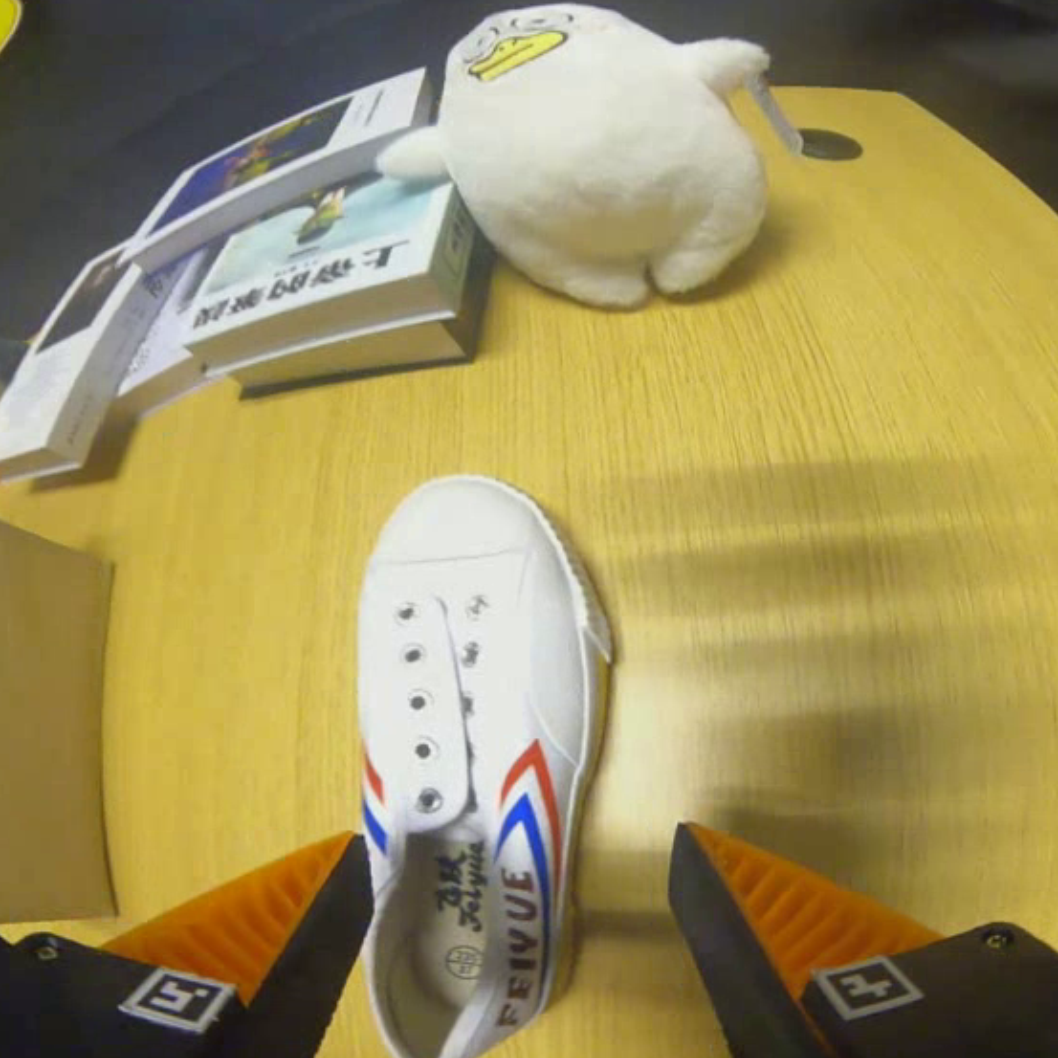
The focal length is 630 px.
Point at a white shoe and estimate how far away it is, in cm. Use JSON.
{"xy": [471, 743], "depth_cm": 19.8}
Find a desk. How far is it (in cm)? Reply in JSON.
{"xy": [902, 456], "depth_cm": 21.8}
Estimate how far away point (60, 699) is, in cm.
30.9
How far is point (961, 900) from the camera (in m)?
0.153
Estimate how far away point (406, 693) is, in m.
0.208
